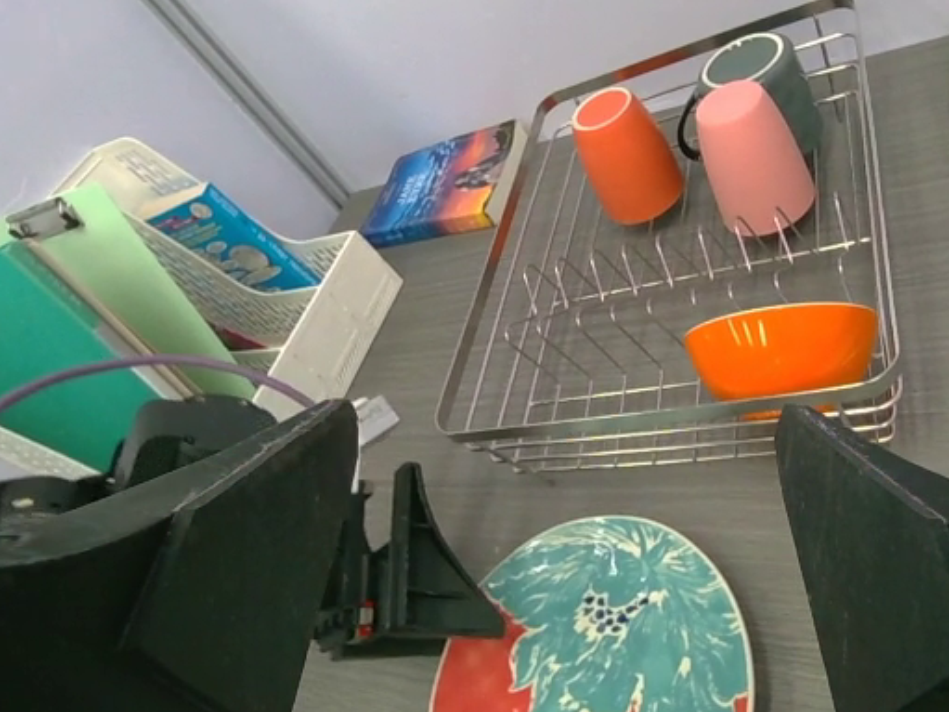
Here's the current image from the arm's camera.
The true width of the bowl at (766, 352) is 2 in.
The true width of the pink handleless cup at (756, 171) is 3 in.
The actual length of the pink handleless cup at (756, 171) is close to 5 in.
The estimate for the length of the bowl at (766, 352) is 4 in.
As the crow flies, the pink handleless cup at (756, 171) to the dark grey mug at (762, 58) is 4 in.
